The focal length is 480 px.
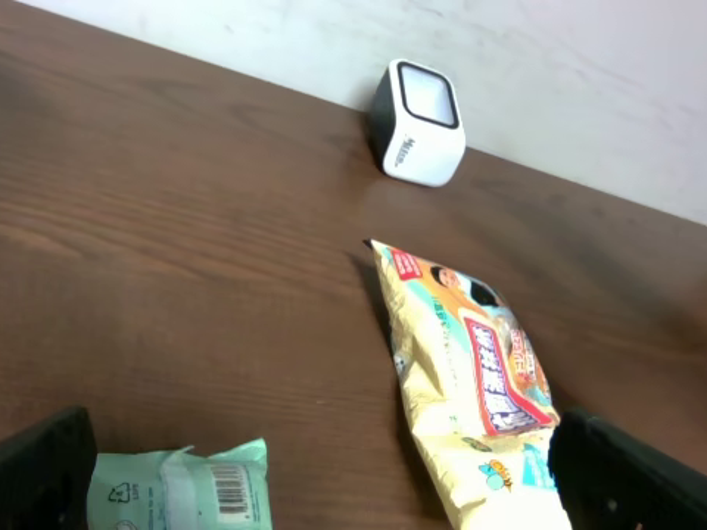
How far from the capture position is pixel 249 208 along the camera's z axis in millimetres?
376

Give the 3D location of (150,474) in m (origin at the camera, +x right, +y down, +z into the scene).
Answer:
(-0.083, 0.086, 0.189)

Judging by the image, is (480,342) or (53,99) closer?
(480,342)

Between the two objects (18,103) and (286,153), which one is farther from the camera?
(286,153)

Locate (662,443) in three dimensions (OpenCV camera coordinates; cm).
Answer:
(24.1, 14.1, 39.0)

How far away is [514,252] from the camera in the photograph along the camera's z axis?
20.19 inches

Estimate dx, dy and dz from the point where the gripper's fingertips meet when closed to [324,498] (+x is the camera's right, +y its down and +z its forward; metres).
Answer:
(-0.007, 0.083, 0.143)

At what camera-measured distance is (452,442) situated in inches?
9.88

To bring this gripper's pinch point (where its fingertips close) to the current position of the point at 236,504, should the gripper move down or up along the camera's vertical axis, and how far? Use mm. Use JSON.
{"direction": "down", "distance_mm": 67}

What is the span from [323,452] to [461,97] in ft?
1.663

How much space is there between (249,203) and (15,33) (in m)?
0.279

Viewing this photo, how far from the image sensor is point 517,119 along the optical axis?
25.99 inches

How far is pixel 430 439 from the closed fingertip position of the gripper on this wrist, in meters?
0.171

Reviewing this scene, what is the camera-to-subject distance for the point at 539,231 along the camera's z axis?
1.890ft

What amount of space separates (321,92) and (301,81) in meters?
0.029

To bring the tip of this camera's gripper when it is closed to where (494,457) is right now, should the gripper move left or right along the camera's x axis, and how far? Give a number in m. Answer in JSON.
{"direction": "right", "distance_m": 0.081}

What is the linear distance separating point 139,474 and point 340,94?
1.652 feet

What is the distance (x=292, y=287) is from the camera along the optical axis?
33.3cm

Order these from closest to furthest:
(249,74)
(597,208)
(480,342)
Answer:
(480,342) → (249,74) → (597,208)

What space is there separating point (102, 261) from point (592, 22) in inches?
23.85

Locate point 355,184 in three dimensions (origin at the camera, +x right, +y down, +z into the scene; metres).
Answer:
(0.001, -0.079, 0.473)

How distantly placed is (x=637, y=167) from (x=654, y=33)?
20.7 cm

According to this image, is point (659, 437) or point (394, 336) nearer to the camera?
point (394, 336)

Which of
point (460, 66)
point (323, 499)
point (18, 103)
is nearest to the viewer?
point (323, 499)

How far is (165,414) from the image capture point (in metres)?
0.232

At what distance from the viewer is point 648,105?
2.238 ft

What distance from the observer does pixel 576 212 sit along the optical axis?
2.193 feet
